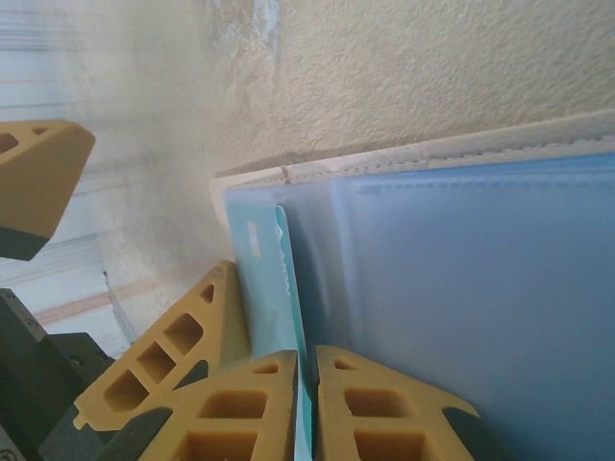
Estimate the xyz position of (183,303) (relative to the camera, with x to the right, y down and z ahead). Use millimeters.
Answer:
(-41, 26, 128)

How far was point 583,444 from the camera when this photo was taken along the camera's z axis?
0.184 feet

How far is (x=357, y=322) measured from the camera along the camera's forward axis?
0.091 metres

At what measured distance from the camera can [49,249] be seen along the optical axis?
602 millimetres

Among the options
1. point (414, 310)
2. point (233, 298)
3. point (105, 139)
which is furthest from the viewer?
point (105, 139)

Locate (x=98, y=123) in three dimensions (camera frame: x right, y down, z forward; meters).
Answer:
(-0.180, -0.091, 0.327)

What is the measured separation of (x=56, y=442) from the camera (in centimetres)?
11.0

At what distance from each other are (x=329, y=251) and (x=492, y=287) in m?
0.041

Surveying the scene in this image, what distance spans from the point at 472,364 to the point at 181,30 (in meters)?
0.145

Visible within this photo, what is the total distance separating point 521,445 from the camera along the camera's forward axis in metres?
0.064

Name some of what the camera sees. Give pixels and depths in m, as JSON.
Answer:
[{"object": "card", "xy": [285, 279], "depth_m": 0.108}]

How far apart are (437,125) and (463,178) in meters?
0.011

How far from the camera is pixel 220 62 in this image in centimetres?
12.2

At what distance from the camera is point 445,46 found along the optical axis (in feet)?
0.198

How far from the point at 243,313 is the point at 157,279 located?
17.7 centimetres

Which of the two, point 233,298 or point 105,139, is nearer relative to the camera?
point 233,298

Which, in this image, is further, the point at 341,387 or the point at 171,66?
the point at 171,66

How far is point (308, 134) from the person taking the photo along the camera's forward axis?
0.094 m
